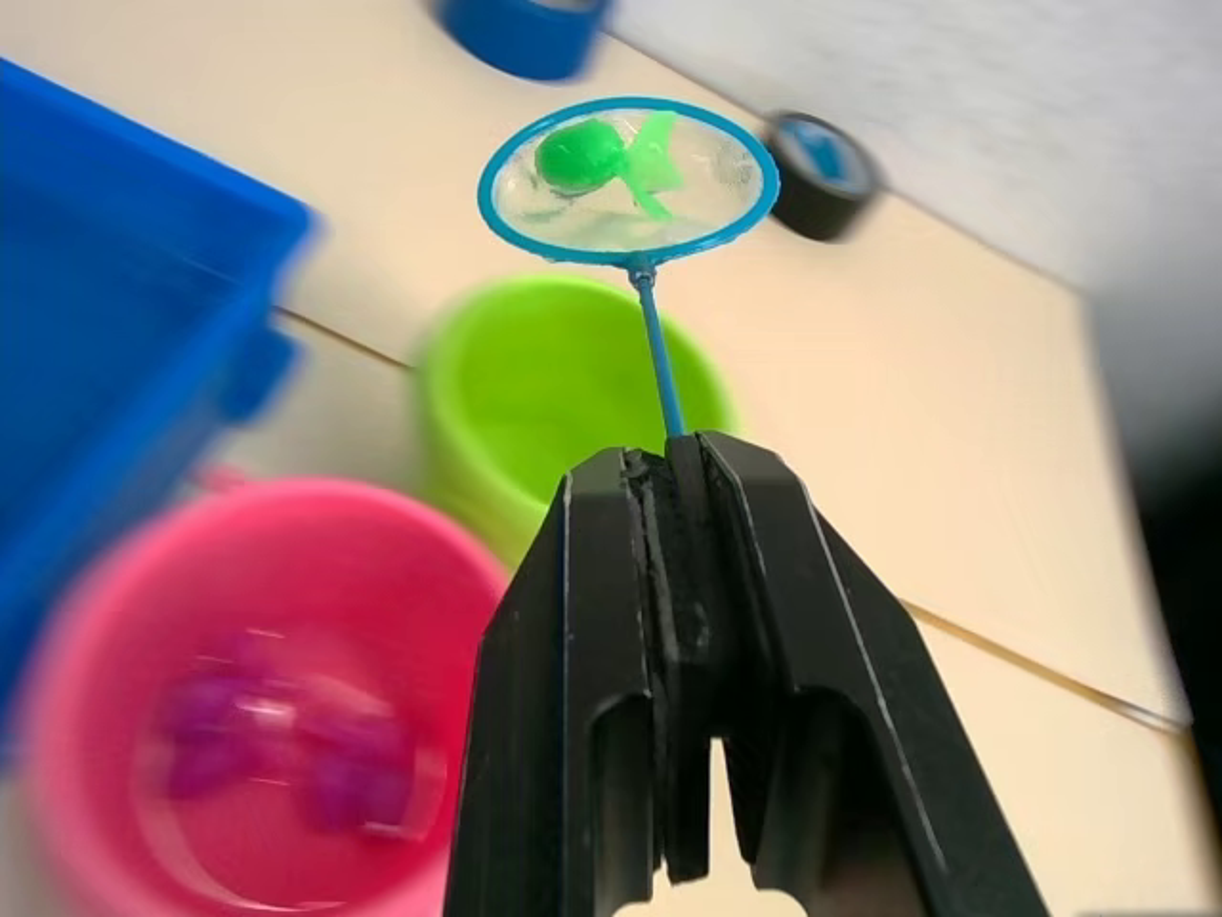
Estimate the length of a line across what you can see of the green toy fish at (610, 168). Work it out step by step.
Actual span ≈ 3.7 cm
Opposite edges: (537, 173), (675, 164)
Span in the image = √((675 - 537)² + (173 - 164)²) = 138 px
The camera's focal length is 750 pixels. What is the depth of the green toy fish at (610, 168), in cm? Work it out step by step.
Depth = focal length · actual span / span in the image = 750 · 3.7 / 138 = 20.1 cm
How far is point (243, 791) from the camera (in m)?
0.206
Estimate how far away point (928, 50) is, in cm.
51.9
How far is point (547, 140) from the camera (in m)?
0.205
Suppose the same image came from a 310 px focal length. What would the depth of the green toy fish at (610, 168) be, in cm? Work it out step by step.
Depth = focal length · actual span / span in the image = 310 · 3.7 / 138 = 8.3 cm
